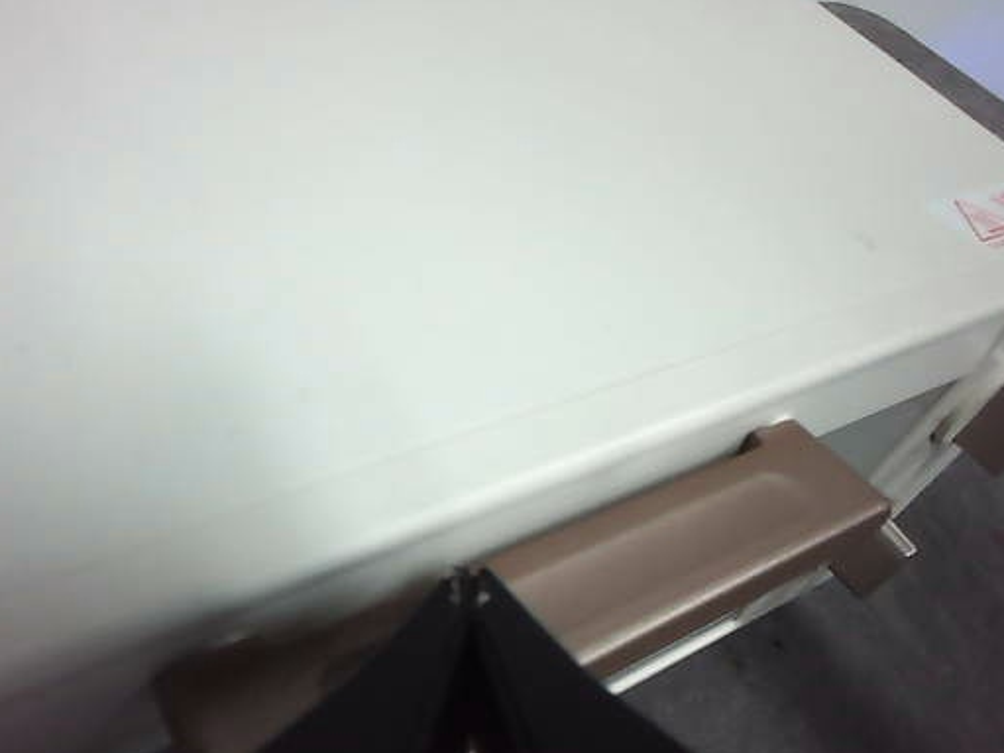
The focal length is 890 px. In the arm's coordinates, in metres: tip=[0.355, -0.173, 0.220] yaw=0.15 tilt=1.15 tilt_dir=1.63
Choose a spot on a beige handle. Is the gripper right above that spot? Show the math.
Beige handle: pixel (690, 547)
Where the gripper would land: (468, 655)
Offset right in the image: about 0.041 m
Offset up in the image: about 0.028 m
Image right, in the arm's axes = (cos(yaw), sin(yaw)) = (cos(0.15), sin(0.15)) = (0.989, 0.149)
Image up, in the arm's axes = (-sin(yaw), cos(yaw)) = (-0.149, 0.989)
Move = offset right * image right + offset up * image up = 0.041 * (0.989, 0.149) + 0.028 * (-0.149, 0.989) = (0.036, 0.034) m
New position = tip + move = (0.355, -0.173) + (0.036, 0.034) = (0.391, -0.139) m
Length of the move = sqrt(0.036^2 + 0.034^2) = 0.050 m
Lined up (within 0.02 m)? 0.050 >= 0.02, so no
